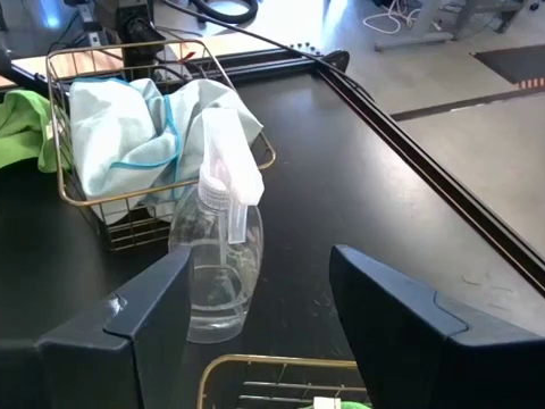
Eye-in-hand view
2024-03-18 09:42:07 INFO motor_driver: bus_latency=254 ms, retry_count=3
> Less than 5000 mm from the camera: is that where point [409, 47] is?
Yes
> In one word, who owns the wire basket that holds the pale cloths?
Unknown.
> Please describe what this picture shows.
The picture shows a dark tabletop holding a clear spray bottle, wire baskets and several cloths, with two dark gripper fingers in the foreground.
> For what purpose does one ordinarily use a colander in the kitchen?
A colander is ordinarily used to drain water from foods such as pasta or washed vegetables.
> Of the blue-filled basket at [159, 125] and the bottle at [215, 261], which one is farther from the camera?
blue-filled basket
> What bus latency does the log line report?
The log line reports a bus latency of 254 ms.
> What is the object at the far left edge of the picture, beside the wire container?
It is a green cloth.
> What distance separates the blue-filled basket at [159, 125] from point [419, 89], in mm? Roughly is fine. Just the number.
2506
